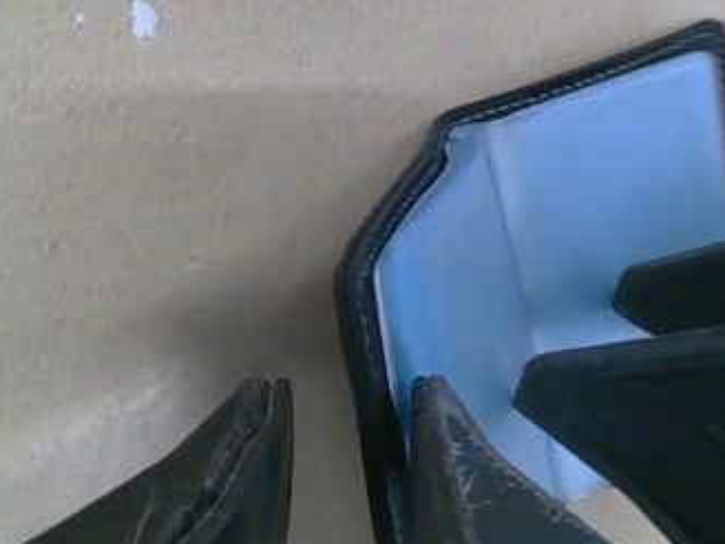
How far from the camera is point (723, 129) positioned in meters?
0.22

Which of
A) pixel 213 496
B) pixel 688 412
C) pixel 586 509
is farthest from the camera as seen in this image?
pixel 586 509

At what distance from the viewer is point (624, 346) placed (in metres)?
0.17

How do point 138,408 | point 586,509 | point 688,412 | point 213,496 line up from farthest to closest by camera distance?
point 586,509 → point 138,408 → point 688,412 → point 213,496

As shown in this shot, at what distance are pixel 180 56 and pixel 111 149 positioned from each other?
0.02 metres

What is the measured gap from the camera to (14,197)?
16.5 cm

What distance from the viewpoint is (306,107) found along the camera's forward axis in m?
0.19

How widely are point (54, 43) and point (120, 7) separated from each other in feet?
0.04

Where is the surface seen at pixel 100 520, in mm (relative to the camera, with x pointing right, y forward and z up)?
(-24, 89, -23)

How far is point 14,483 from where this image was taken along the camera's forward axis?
0.17 meters

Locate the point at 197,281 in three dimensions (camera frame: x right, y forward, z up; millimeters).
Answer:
(-31, 183, -2)

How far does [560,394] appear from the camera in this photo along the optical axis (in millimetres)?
174

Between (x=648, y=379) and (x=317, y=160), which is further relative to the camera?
(x=317, y=160)

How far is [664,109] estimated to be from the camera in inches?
8.51

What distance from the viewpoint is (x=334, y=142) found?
191 mm

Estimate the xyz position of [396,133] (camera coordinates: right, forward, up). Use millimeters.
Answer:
(7, 197, 29)

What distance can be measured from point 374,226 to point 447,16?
0.159 feet

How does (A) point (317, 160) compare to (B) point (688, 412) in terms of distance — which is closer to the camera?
(B) point (688, 412)

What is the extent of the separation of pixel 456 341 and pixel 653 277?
0.06 meters

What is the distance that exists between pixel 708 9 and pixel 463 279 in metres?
0.10

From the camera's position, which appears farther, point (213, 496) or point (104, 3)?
point (104, 3)

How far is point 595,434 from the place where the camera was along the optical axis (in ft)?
0.56

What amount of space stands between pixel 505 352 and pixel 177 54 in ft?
0.29
